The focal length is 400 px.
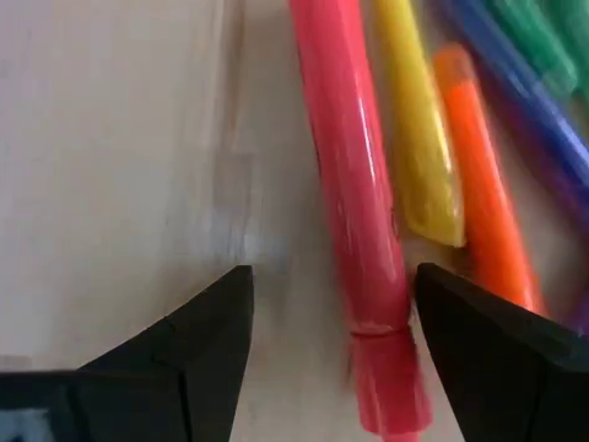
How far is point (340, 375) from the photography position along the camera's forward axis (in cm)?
11.0

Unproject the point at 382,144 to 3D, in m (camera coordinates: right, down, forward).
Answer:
(0.024, -0.021, 0.109)

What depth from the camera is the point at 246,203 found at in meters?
0.112

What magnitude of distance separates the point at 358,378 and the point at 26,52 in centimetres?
12.9

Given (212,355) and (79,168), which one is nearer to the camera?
(212,355)

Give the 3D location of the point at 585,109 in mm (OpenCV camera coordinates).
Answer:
(83, -32, 111)

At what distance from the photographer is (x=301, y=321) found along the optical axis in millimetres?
111

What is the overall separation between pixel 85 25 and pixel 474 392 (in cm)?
13.8

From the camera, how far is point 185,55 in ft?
0.374

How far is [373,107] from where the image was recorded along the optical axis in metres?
0.098

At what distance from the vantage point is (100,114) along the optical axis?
0.374ft

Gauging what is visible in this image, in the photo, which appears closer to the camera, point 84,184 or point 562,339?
point 562,339

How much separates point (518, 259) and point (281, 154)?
69mm

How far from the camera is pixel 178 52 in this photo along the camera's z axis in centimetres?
11.4

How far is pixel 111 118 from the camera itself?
11.4cm

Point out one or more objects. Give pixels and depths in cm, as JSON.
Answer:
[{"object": "pink marker", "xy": [357, 233], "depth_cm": 9.5}]

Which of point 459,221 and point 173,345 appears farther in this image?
point 459,221

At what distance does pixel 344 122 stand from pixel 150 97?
57 mm
